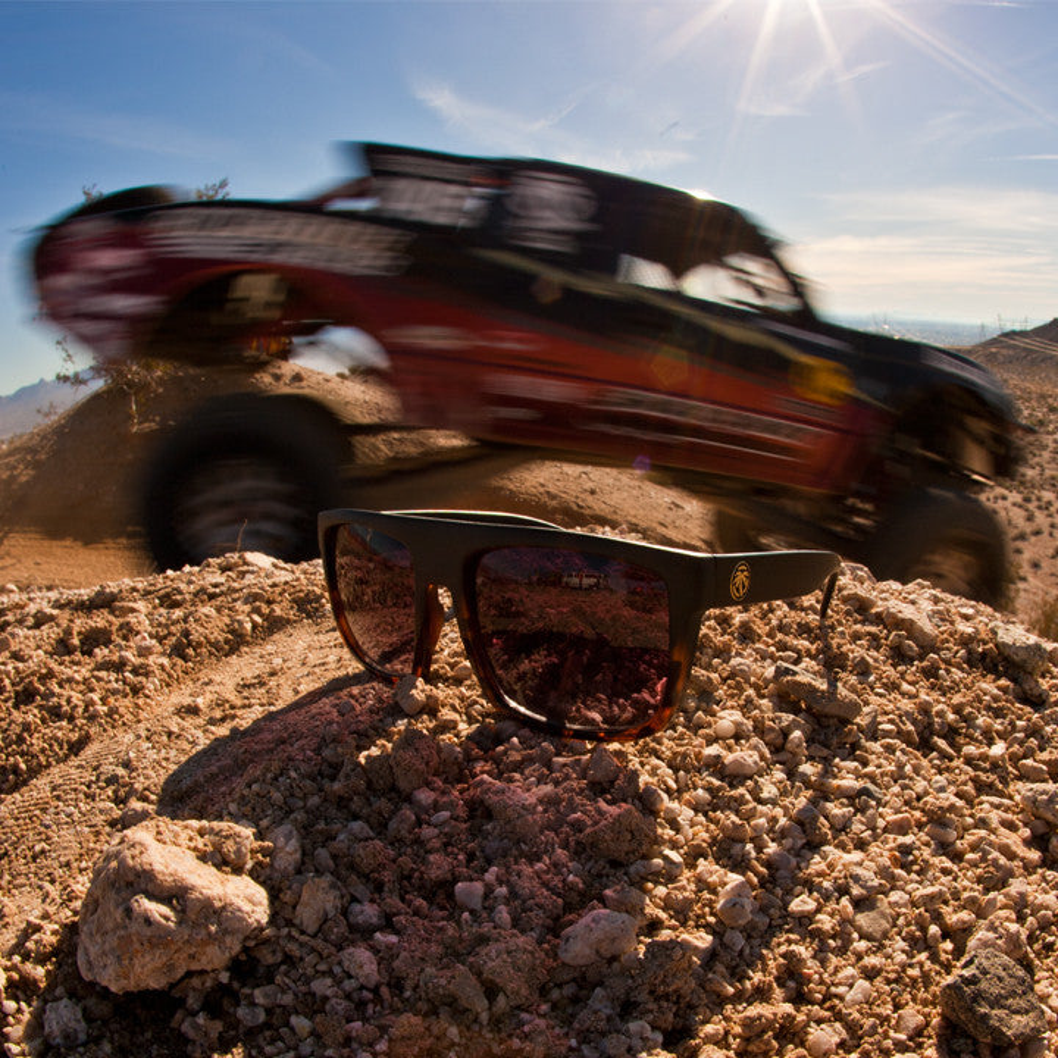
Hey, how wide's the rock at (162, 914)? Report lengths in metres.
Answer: 0.040 m
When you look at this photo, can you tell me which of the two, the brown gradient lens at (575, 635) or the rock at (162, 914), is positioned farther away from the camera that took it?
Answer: The brown gradient lens
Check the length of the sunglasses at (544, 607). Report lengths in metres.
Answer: 0.136 m
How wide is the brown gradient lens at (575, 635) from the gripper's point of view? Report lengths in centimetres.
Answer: 6.1 cm
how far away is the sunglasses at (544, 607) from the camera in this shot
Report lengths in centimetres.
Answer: 27.8 cm
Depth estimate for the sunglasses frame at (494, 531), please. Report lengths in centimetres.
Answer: 27.4 cm
